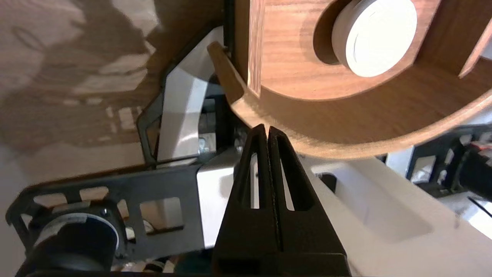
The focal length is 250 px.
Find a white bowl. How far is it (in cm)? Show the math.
Position in the image: (374, 27)
Edges: (332, 38), (413, 38)
Span in the image = 413 - 332 = 81 px
Real span ~ 8.2 cm
Depth = focal length * real span / span in the image = 250 * 8.2 / 81 = 25.3 cm
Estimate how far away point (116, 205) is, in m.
0.353
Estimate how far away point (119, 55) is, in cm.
72.0
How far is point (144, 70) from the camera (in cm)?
75.9
